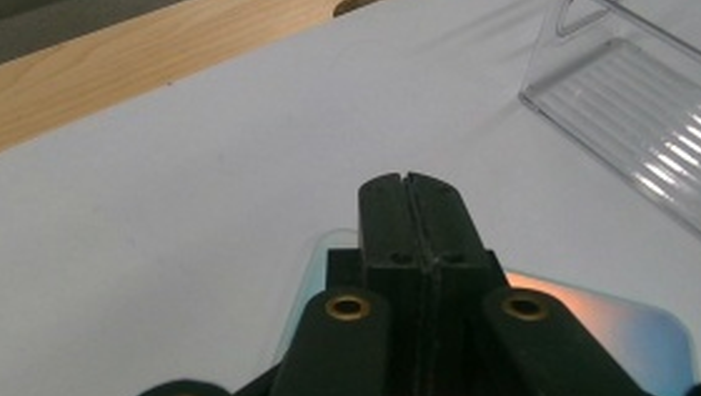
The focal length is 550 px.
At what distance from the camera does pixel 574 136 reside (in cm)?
27.2

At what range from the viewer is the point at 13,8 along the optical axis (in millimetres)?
1351

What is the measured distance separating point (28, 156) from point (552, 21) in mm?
256

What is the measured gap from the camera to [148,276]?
0.218 m

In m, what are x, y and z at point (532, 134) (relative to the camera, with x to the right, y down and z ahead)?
(0.092, -0.032, 0.274)

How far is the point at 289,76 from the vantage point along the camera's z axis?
11.57 inches

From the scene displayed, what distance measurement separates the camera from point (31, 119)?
11.70 inches

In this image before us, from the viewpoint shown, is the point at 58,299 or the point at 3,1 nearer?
the point at 58,299

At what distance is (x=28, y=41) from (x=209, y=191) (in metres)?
1.303

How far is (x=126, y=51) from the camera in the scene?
0.335 m

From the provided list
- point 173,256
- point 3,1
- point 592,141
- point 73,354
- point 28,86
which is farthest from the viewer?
point 3,1

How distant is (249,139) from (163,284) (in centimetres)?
8.3

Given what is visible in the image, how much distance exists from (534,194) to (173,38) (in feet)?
0.785

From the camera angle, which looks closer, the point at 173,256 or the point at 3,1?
the point at 173,256

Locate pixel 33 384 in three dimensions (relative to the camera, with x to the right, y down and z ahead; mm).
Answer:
(-112, 66, 191)

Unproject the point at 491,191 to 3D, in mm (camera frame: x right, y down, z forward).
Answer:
(65, -3, 250)

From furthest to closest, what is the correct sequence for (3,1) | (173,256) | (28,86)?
(3,1) → (28,86) → (173,256)

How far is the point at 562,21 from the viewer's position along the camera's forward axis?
0.264m

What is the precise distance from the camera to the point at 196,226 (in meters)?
0.233

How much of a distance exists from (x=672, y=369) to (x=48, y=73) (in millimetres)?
349

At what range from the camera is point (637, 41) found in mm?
321

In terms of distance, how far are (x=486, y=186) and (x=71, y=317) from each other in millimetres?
182
